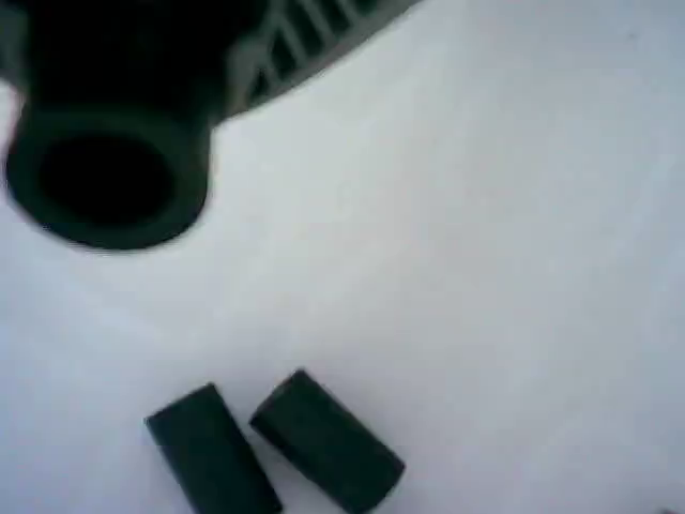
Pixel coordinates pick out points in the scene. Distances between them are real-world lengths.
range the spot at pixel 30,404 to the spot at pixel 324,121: 22.1 cm
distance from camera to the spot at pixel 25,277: 25.8 cm
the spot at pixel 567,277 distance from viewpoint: 28.3 cm
